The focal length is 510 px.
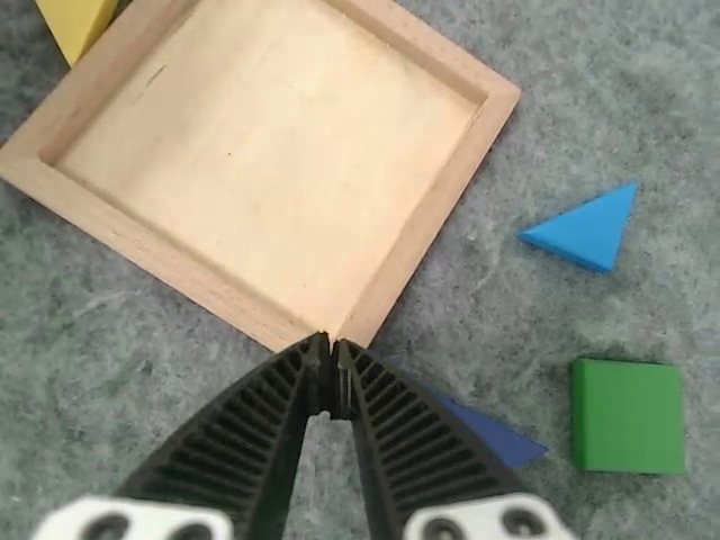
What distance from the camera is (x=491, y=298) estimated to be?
17.1 cm

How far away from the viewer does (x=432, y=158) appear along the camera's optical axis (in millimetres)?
175

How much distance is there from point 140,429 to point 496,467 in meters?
0.109

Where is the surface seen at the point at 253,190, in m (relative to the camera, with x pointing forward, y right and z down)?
(0.164, -0.038, -0.026)

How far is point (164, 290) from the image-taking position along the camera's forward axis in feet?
0.507

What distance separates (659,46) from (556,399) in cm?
14.4

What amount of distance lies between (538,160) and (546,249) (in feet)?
0.107

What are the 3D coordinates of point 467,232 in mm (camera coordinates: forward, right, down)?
(173, 33, -13)

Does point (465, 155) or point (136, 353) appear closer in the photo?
point (136, 353)

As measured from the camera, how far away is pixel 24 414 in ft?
0.471

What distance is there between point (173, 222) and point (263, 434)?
0.089 meters

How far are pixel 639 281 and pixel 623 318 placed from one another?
15 millimetres

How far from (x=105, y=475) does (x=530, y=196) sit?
0.525 feet

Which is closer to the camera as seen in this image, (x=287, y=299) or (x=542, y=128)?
(x=287, y=299)

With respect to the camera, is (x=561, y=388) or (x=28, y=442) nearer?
(x=28, y=442)

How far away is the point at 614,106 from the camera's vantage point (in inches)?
7.51

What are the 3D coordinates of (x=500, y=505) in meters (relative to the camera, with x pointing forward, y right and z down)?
(0.075, 0.019, 0.035)

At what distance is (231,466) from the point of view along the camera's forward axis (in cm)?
8.5

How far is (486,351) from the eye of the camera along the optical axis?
0.551 ft

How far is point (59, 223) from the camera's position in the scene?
0.504 feet

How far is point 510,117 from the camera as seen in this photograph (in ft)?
0.598
